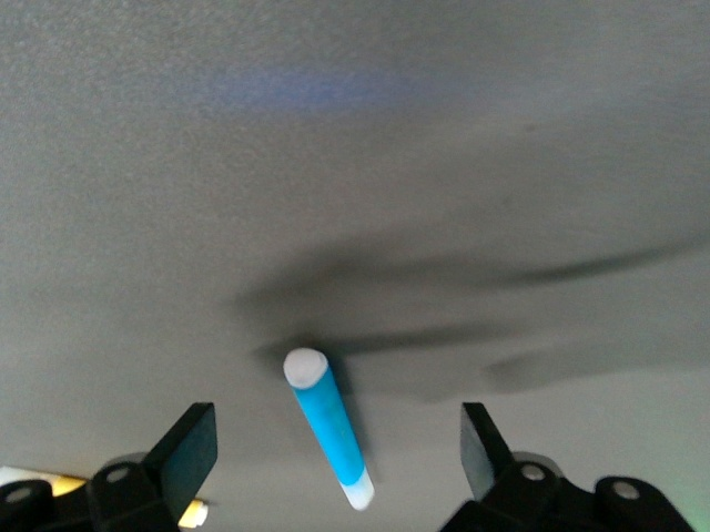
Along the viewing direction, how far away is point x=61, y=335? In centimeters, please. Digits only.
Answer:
15.8
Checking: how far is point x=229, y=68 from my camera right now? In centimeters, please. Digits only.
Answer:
8.5
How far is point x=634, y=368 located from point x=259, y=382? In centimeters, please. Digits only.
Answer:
13.6
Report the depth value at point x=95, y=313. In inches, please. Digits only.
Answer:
5.8
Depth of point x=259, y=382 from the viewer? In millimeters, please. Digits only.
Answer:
170
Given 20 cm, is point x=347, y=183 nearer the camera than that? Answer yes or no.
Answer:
Yes
